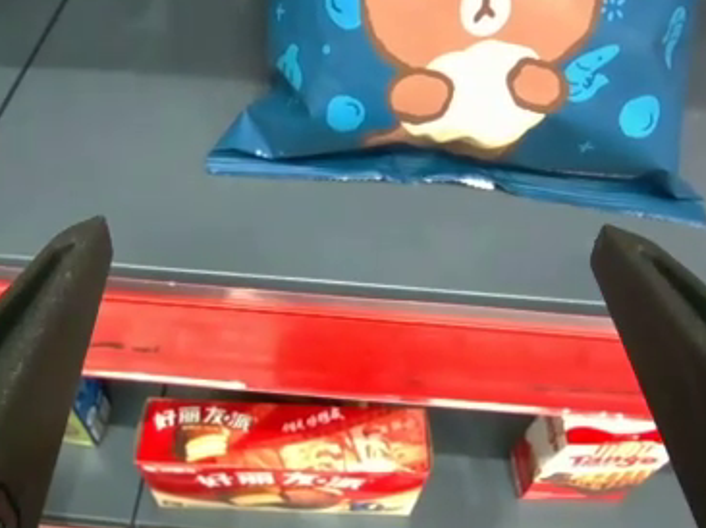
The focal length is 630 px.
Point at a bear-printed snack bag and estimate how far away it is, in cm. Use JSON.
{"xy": [479, 31], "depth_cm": 22.6}
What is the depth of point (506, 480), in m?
0.62
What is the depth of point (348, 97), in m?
0.24
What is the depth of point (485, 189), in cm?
28.2
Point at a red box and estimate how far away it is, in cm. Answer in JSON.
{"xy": [328, 459], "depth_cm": 52.4}
